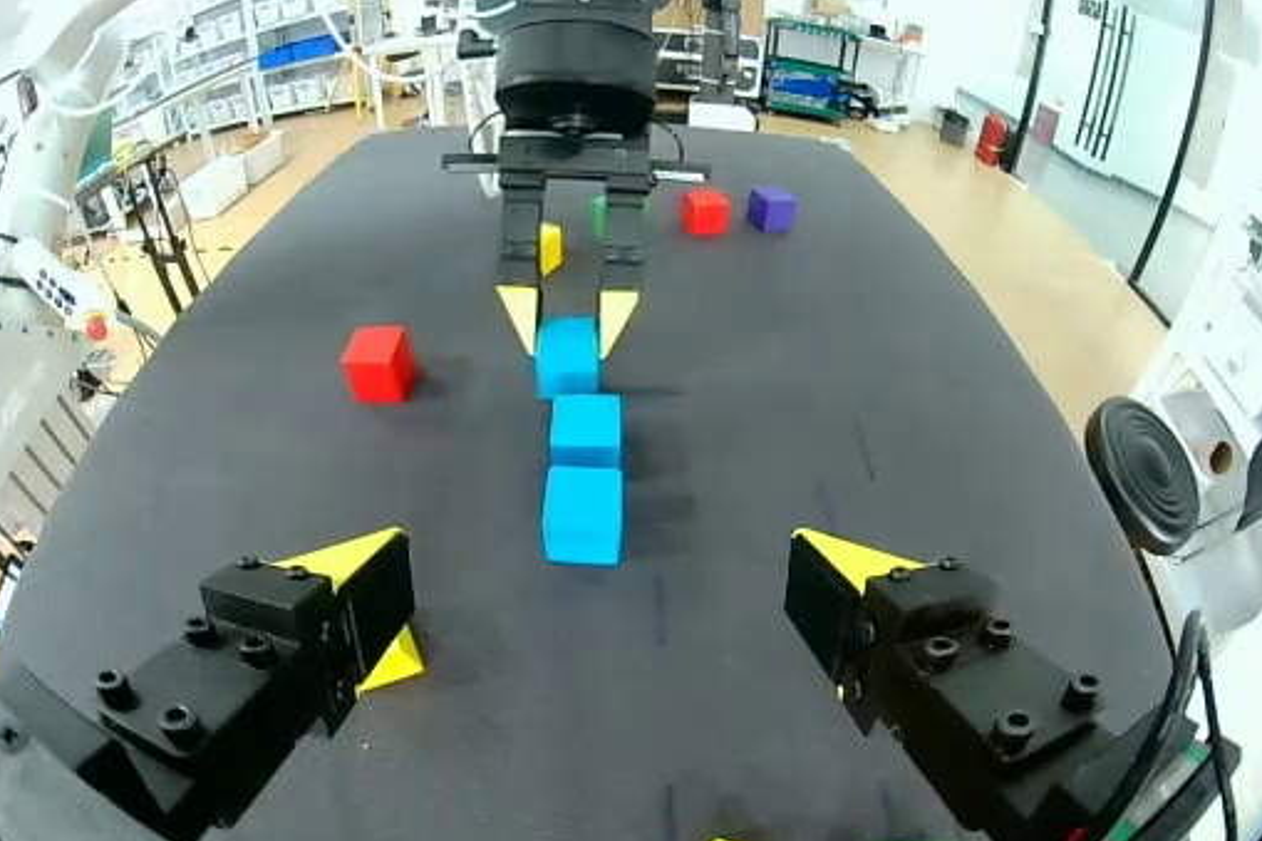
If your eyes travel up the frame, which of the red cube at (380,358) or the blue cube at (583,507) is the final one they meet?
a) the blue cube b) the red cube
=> b
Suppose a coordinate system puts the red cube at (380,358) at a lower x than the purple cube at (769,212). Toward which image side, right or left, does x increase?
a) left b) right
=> b
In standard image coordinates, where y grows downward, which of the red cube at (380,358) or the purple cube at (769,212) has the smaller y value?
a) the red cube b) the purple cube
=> b
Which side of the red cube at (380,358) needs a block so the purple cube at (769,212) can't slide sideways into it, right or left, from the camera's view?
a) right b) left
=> a
